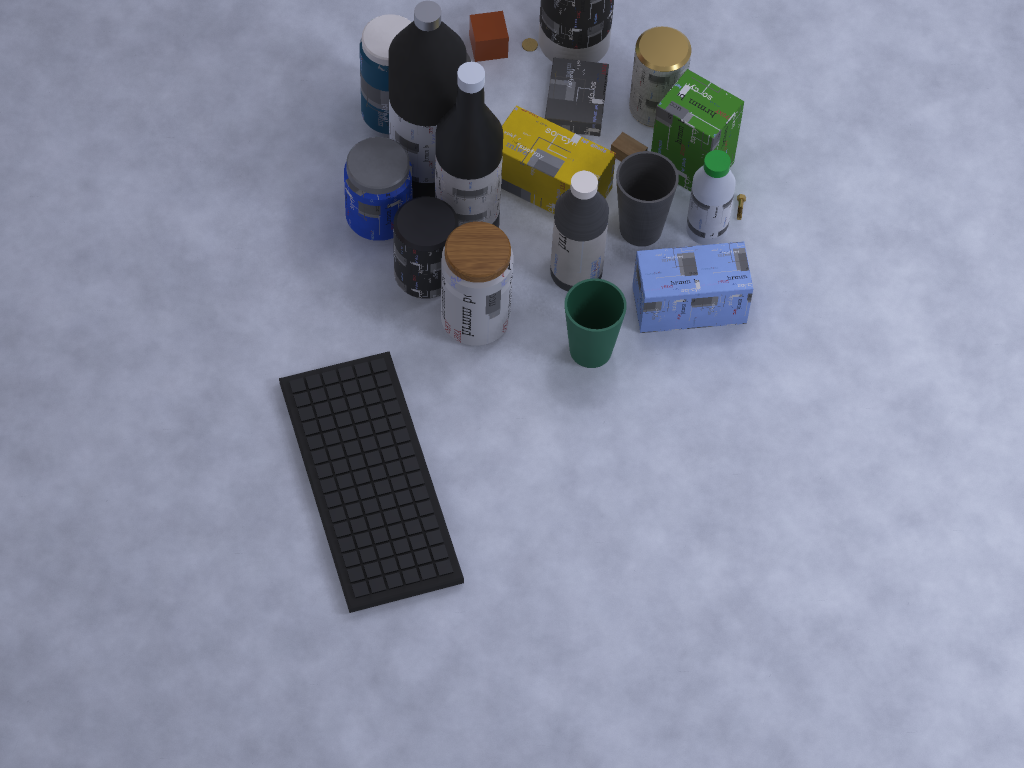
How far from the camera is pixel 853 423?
3260 mm

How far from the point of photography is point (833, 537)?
10.454ft

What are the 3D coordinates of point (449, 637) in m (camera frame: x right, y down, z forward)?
(-0.068, 0.275, 3.112)

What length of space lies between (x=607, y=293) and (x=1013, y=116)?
59.7cm

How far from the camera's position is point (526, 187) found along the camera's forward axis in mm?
3374

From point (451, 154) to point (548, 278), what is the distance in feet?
0.740

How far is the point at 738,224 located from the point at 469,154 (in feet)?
1.238

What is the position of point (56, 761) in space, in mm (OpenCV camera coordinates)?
(-481, 398, 3027)

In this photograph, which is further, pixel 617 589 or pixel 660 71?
pixel 660 71

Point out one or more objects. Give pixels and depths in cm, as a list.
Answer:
- can (656, 69): 335.3 cm

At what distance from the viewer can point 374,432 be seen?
3.220 meters

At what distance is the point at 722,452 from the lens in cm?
323.6

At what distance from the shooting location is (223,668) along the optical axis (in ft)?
10.125

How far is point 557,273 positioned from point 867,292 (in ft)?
1.194

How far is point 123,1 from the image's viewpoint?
3.527 metres

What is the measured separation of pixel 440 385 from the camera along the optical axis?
3269 mm
